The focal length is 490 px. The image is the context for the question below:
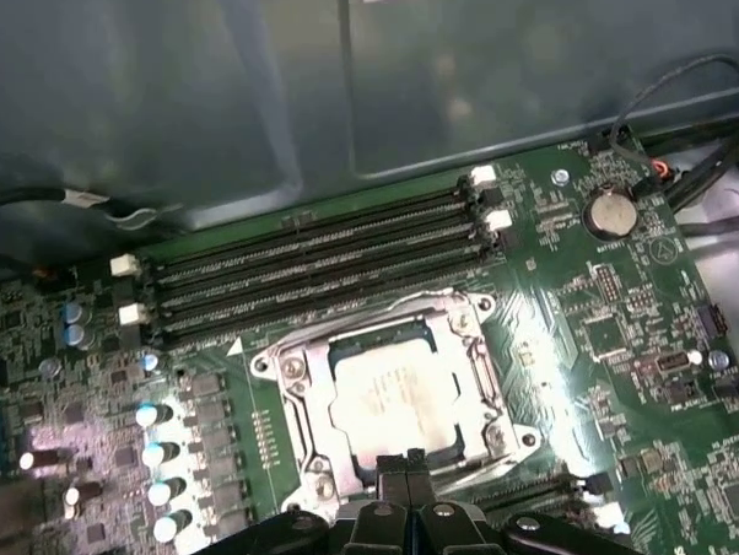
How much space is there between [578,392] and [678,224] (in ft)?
0.291

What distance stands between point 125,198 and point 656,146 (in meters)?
0.241

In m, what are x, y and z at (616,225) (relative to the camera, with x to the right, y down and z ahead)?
(0.106, -0.022, 0.206)

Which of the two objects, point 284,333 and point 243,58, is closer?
point 243,58

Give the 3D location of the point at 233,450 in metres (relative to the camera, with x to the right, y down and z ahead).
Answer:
(-0.052, 0.066, 0.186)

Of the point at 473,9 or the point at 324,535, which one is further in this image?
the point at 473,9

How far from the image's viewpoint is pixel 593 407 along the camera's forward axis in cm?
19.3

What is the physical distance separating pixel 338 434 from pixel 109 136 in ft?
0.412

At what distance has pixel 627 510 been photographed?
0.184 metres

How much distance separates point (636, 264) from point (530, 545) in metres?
0.149

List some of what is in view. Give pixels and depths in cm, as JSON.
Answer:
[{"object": "coin battery", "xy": [609, 215], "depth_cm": 20.7}, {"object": "silvery cpu cover", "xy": [480, 367], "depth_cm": 19.1}]

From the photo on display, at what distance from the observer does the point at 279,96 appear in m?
0.145

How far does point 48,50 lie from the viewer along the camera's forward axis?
11.1cm

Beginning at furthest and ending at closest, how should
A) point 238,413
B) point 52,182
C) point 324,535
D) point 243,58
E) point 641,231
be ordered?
point 641,231, point 238,413, point 52,182, point 243,58, point 324,535

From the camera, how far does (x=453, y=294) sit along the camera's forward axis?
199mm

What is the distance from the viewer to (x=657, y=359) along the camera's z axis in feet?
0.614

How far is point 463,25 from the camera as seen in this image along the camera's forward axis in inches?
5.29

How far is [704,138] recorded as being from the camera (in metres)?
0.240
